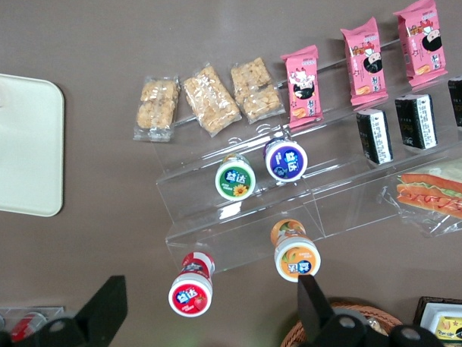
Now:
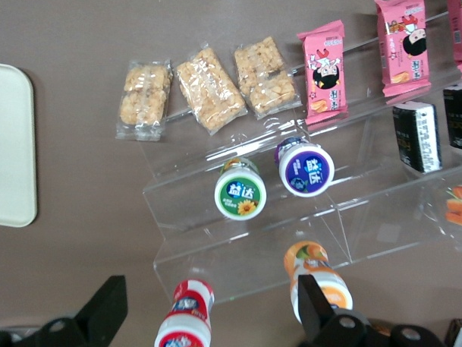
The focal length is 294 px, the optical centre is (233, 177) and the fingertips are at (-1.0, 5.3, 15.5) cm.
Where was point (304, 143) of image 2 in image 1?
[284, 140]
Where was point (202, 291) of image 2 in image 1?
[205, 259]
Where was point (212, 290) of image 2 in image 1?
[212, 260]
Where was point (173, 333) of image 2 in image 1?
[183, 286]
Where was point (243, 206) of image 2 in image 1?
[238, 189]
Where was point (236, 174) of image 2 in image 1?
[232, 164]
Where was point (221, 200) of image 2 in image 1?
[220, 185]
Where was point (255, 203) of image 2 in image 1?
[246, 186]
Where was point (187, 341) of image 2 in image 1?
[194, 292]
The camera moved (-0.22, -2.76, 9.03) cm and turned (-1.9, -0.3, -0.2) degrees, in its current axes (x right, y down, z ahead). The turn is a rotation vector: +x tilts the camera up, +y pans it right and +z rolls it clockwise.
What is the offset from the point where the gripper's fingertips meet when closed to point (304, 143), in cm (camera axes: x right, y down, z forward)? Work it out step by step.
Same point in image 1: (284, 140)
Lens distortion: small
Corrected for the turn = (284, 140) rotated by (1.9, 0.3, 0.2) degrees = (286, 130)
Parallax in x = 286 - 304 = -18 px
Pixels from centre = 286 - 233 = 53 px
Depth = (focal length * move right - pixels from centre * move ahead) / parallax = (294 * (-0.22) - 53 * 9.03) / (-18) = (-64.68 - 478.59) / (-18) = -543.27 / (-18) = 30.2 cm
Right of the camera = (x - centre x) * depth / focal length = (304 - 233) * 30.2 / 294 = 7.3 cm
Down from the camera = (y - centre y) * depth / focal length = (143 - 177) * 30.2 / 294 = -3.5 cm
From the fingertips = (right, down, depth) - fingertips = (7.3, -3.5, 30.2) - (-1.0, 5.3, 15.5) = (8.3, -8.8, 14.7) cm
Is that point where the fingertips would close? no
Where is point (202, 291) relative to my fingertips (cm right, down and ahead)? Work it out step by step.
Same point in image 1: (205, 259)
Lens distortion: small
Corrected for the turn = (205, 259) rotated by (1.9, 0.3, 0.2) degrees = (207, 248)
Parallax in y = 248 - 291 = -43 px
Pixels from centre = 248 - 177 = 71 px
Depth = (focal length * move down - pixels from centre * move ahead) / parallax = (294 * (-2.76) - 71 * 9.03) / (-43) = (-811.44 - 641.13) / (-43) = -1452.57 / (-43) = 33.8 cm
Right of the camera = (x - centre x) * depth / focal length = (202 - 233) * 33.8 / 294 = -3.6 cm
Down from the camera = (y - centre y) * depth / focal length = (291 - 177) * 33.8 / 294 = 13.1 cm
From the fingertips = (right, down, depth) - fingertips = (-3.6, 13.1, 33.8) - (-1.0, 5.3, 15.5) = (-2.6, 7.8, 18.3) cm
Is that point where the fingertips would close? no
